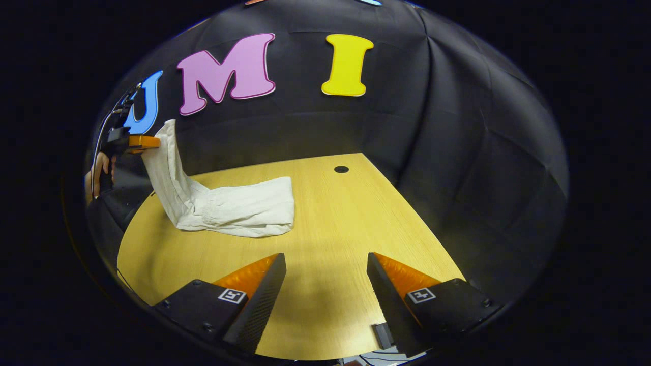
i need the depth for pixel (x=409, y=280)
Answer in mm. about 85 mm
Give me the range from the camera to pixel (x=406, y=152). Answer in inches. about 26.4 in
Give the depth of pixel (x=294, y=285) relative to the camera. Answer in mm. about 247 mm
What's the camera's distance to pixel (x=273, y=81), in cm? about 39.8 cm
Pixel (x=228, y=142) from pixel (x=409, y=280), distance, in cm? about 67.8 cm
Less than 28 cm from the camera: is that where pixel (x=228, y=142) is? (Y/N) N
